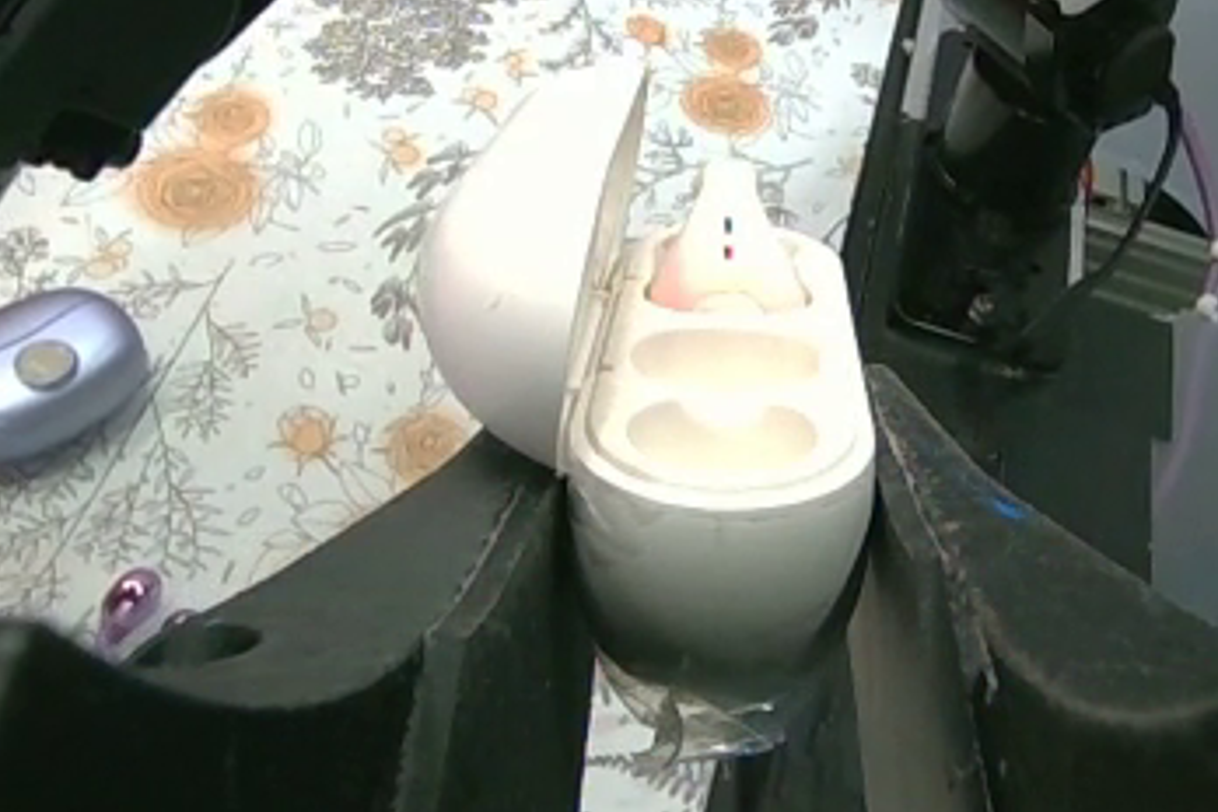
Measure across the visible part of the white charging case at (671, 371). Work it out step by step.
True span ≈ 4.9 cm
Edge pixels: (520, 111), (823, 631)
Span in pixels = √((823 - 520)² + (631 - 111)²) = 602 px
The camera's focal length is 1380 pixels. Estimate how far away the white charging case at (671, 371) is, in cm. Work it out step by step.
Depth = focal length × true span / span in pixels = 1380 × 4.9 / 602 = 11.2 cm
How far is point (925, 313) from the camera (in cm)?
52.9
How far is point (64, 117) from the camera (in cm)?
23.4
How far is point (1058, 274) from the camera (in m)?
0.554
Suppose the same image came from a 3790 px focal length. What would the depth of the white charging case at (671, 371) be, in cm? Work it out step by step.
Depth = focal length × true span / span in pixels = 3790 × 4.9 / 602 = 30.8 cm
